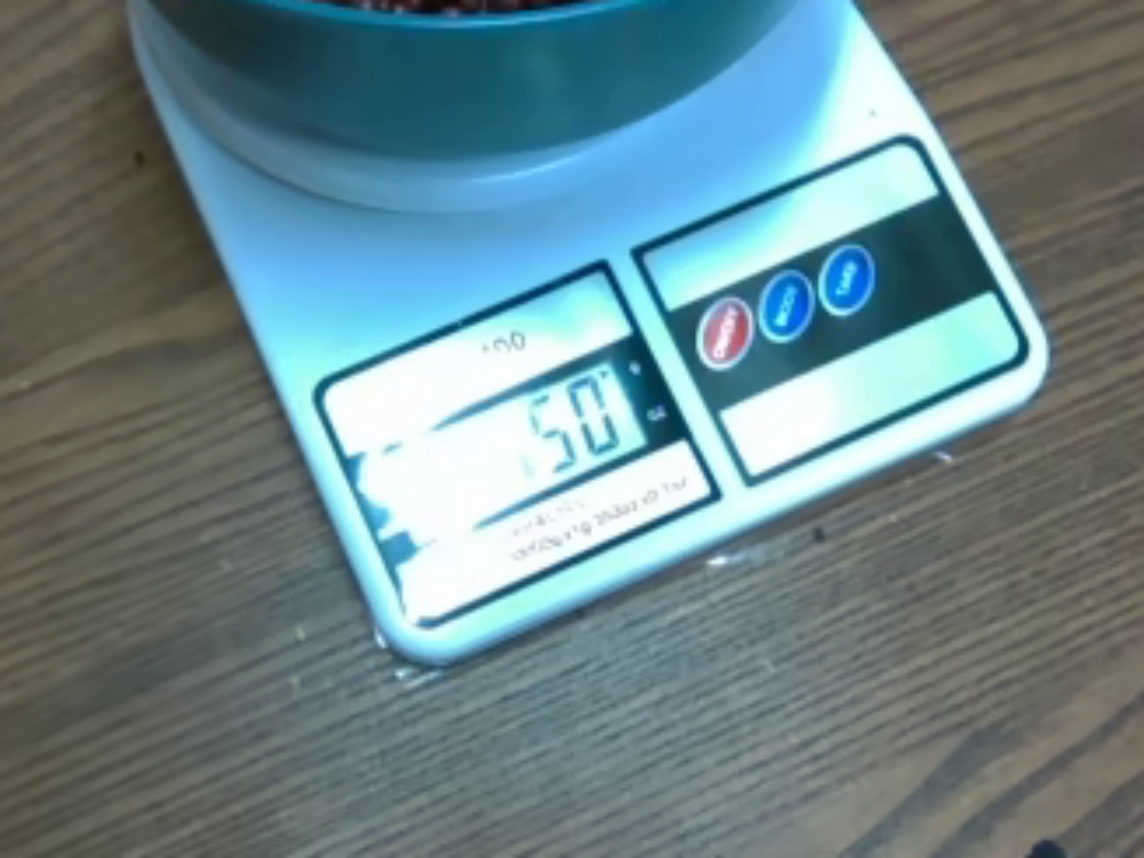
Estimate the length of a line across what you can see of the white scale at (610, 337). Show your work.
Physical size ~ 15.0 cm
Opposite edges: (259, 344), (896, 71)
Apparent size = sqrt((896 - 259)**2 + (344 - 71)**2) = 693 px
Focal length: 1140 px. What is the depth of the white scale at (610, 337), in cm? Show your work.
Distance from the camera = focal length * physical size / apparent size = 1140 * 15.0 / 693 = 24.7 cm
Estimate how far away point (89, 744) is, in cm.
23.6
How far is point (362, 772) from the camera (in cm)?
23.2
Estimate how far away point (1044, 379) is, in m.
0.249
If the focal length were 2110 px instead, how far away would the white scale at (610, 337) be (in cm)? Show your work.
Distance from the camera = focal length * physical size / apparent size = 2110 * 15.0 / 693 = 45.7 cm
